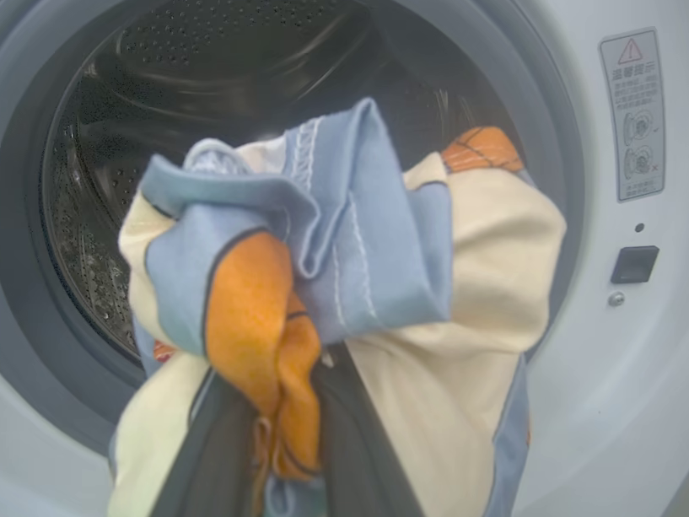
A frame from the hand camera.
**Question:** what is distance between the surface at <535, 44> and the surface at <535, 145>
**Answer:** 42 mm

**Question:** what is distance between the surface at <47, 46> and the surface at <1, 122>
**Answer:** 38 mm

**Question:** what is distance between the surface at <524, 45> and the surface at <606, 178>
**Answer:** 78 mm

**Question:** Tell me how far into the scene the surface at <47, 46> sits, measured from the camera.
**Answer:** 139 mm

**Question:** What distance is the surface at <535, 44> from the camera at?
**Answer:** 168 mm

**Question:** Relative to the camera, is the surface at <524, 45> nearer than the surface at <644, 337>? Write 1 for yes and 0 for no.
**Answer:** 1

